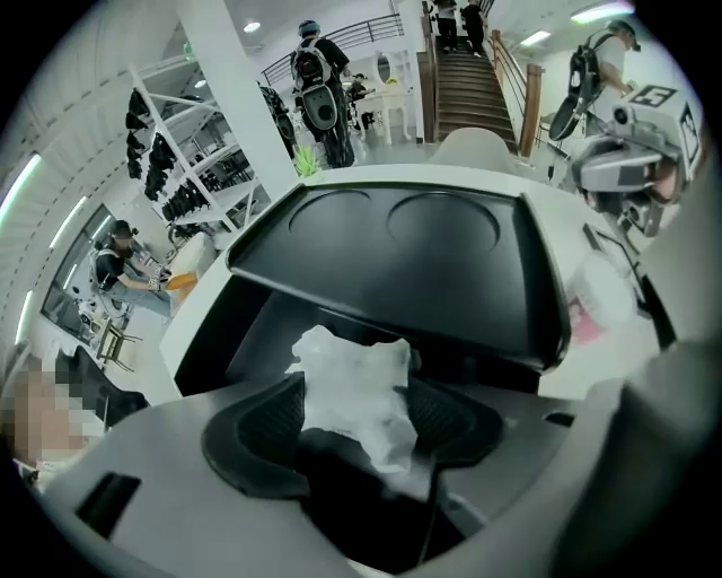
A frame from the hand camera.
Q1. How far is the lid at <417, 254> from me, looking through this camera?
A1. The depth is 3.9 inches.

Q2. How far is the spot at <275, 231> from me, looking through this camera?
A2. The depth is 5.9 inches.

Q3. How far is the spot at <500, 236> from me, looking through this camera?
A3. The depth is 3.6 inches.

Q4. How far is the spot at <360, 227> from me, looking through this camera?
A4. The depth is 4.9 inches.

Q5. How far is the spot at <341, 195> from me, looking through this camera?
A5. The depth is 6.4 inches.

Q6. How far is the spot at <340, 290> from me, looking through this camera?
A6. The depth is 3.7 inches.

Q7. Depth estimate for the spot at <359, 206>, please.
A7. About 5.6 inches.

